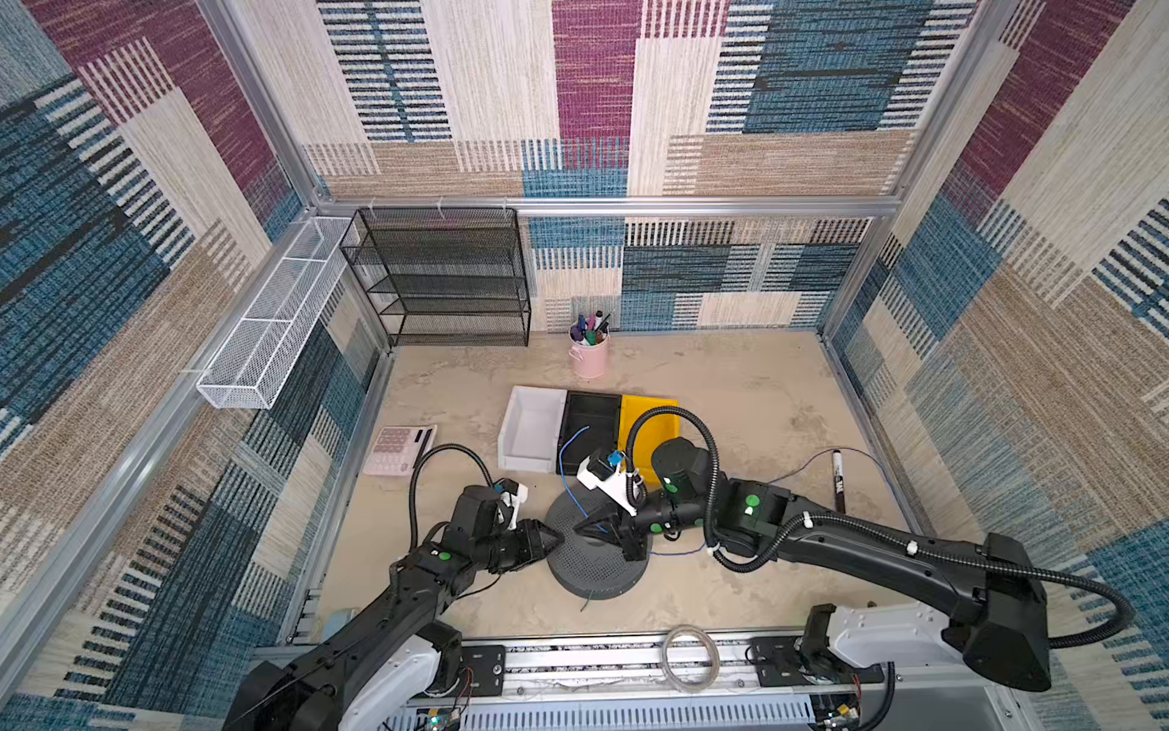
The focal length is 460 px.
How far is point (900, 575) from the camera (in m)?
0.455
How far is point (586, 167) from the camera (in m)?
0.931
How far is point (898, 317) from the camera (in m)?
1.005
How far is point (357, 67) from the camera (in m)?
0.778
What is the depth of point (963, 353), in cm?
82.9
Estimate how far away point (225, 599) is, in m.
0.709
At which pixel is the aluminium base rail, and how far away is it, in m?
(711, 684), 0.722 m
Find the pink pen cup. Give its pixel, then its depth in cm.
(592, 362), 110.4 cm
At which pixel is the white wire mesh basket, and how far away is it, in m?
(250, 370), 0.712 m
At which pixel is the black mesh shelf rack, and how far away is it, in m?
(437, 276), 1.128 m
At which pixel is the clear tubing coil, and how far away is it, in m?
(684, 686), 0.709 m
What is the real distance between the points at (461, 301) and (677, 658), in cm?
91.7
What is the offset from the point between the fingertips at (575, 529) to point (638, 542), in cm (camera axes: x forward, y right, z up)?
-6.5, 8.5, 0.5
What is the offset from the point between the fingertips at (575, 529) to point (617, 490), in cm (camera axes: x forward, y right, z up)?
-6.9, 5.6, 7.3
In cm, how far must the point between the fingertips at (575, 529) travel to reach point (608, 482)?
11.9
